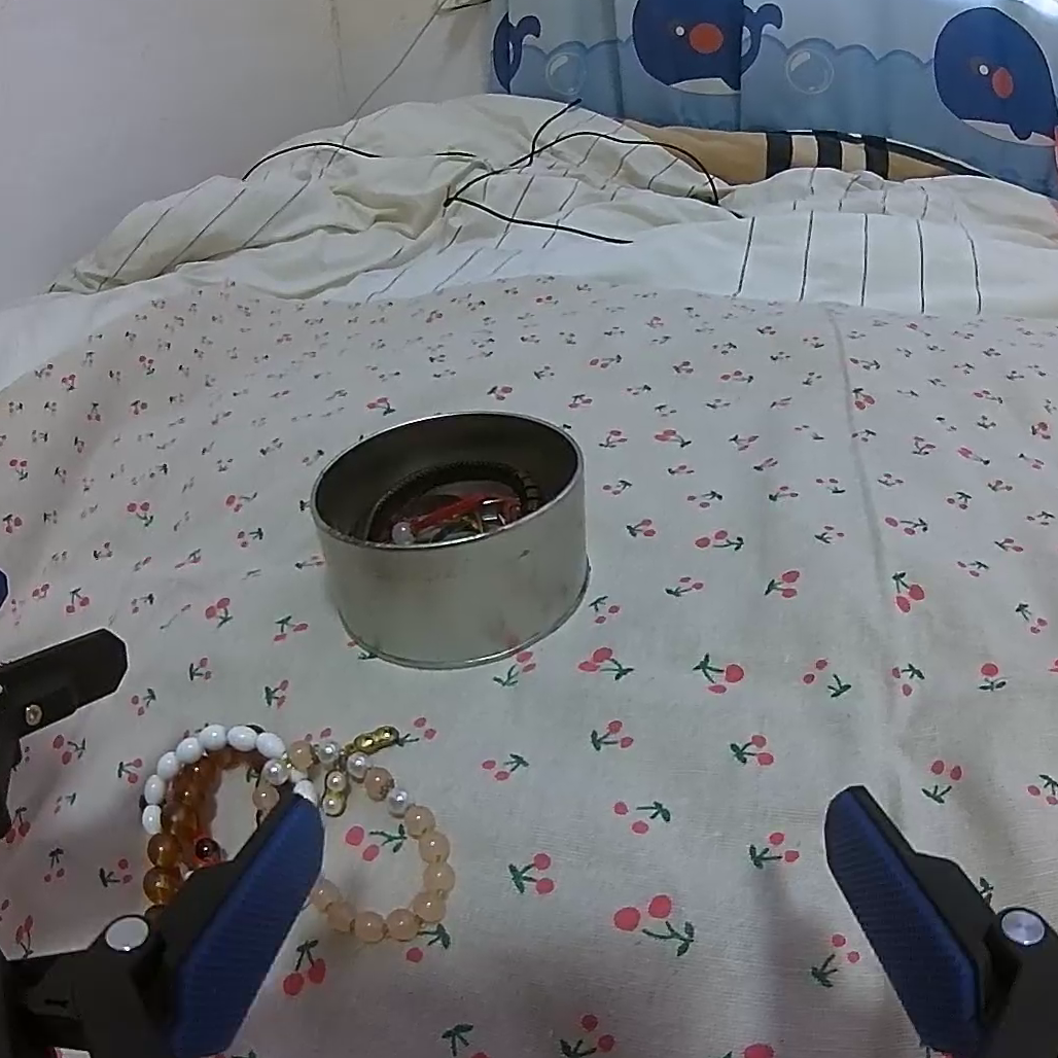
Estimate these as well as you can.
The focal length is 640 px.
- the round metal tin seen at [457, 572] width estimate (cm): 8.3
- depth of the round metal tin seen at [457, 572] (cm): 17.9
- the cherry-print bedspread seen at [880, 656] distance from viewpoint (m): 0.174
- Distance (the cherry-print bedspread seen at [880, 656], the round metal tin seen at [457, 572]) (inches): 5.0
